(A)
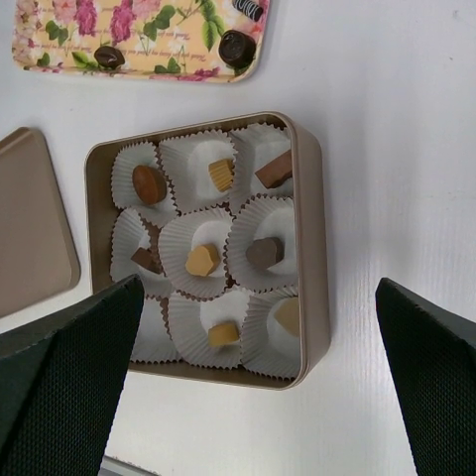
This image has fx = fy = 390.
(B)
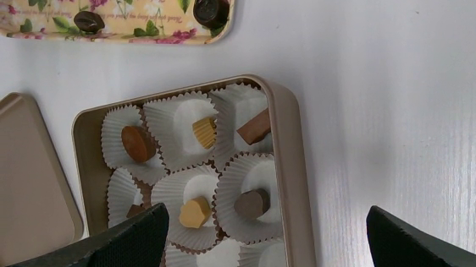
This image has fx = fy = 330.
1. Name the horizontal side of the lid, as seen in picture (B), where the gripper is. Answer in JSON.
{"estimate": "right"}
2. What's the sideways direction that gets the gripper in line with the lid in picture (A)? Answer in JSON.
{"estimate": "left"}
